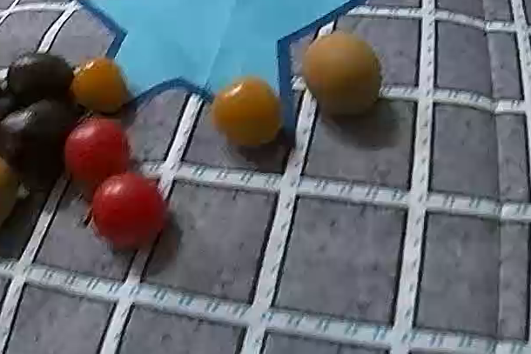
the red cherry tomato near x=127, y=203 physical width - 2.2 cm.
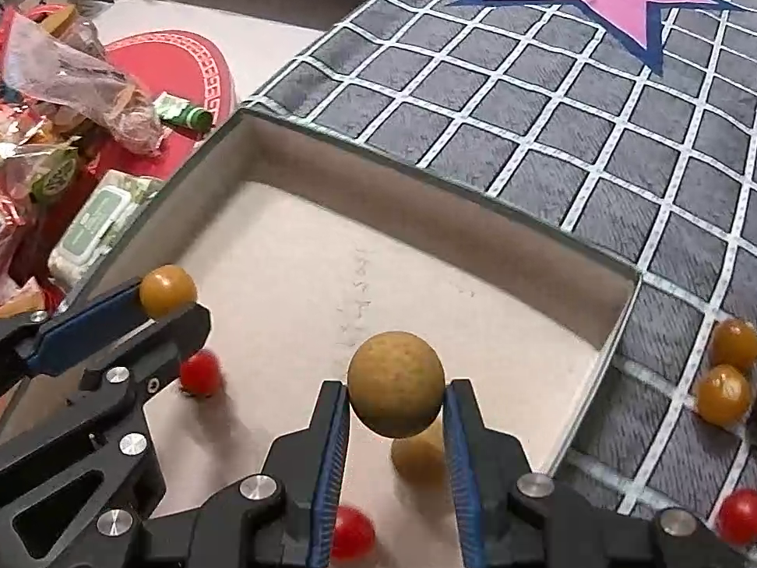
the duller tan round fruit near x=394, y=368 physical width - 2.4 cm.
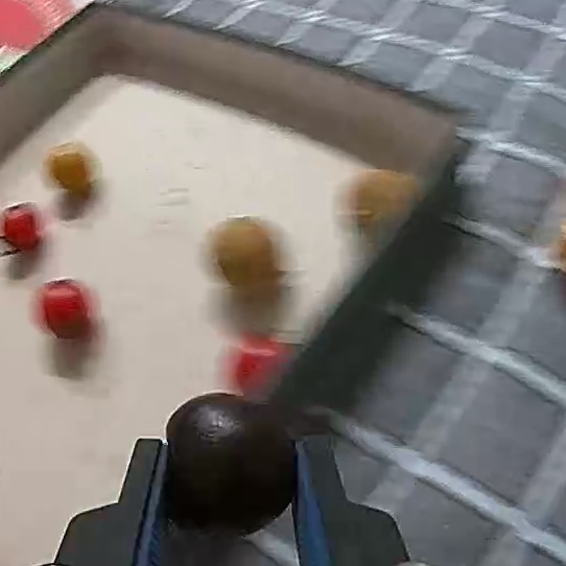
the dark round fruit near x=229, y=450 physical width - 2.3 cm.
